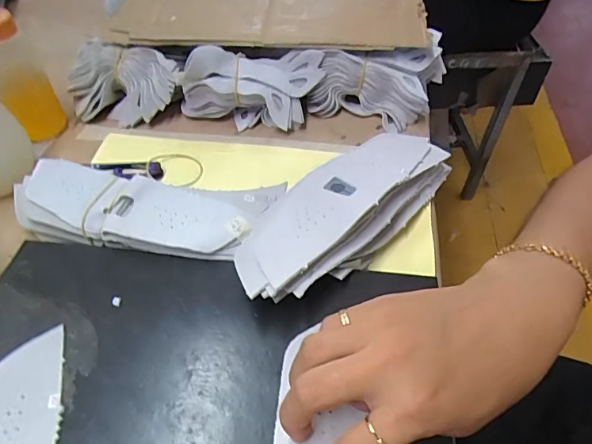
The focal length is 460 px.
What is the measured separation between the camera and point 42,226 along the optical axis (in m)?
0.351

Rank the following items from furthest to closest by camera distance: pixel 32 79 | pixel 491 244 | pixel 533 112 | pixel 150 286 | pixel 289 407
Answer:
pixel 533 112, pixel 491 244, pixel 32 79, pixel 150 286, pixel 289 407

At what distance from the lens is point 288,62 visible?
0.449m

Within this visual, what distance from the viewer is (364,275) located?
1.047 feet

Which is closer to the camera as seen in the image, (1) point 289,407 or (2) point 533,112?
(1) point 289,407

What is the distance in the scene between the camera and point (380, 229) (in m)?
0.336

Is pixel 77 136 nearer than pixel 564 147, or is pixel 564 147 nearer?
pixel 77 136

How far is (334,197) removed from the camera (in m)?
0.335

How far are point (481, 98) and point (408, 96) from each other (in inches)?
31.92

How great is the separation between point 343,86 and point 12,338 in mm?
355

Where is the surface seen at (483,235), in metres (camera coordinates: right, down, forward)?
(0.545, 0.040, 1.327)

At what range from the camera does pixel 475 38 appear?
1009 mm

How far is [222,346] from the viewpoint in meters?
0.286

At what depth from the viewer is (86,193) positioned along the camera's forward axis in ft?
1.167

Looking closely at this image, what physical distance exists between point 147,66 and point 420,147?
279 mm

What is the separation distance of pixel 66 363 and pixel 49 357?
11 millimetres

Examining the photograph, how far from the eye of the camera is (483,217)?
4.441ft

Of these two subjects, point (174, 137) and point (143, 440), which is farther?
point (174, 137)

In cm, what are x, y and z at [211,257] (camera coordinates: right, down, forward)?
(-6.0, 2.5, 32.8)

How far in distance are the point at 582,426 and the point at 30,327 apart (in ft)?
1.292

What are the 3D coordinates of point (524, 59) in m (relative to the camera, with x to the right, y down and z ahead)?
(0.541, -0.386, 1.079)

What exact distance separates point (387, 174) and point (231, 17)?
9.87 inches

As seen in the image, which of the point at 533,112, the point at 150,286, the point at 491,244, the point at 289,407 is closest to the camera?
the point at 289,407
